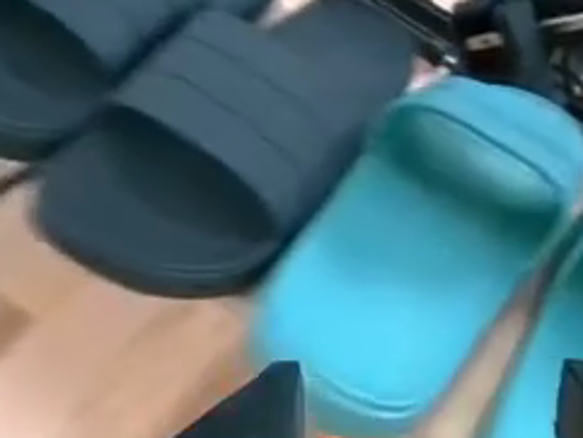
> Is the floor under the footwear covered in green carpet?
No, it looks like light wood.
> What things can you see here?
Dark slides, turquoise slides, a light wood-look floor, some blurry black items at the top right, and dark gripper tips at the bottom edge.
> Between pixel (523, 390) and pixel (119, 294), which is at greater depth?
pixel (119, 294)
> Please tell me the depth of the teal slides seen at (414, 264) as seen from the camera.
0.337 metres
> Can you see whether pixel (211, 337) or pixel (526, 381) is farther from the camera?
pixel (211, 337)
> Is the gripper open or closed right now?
It's open.
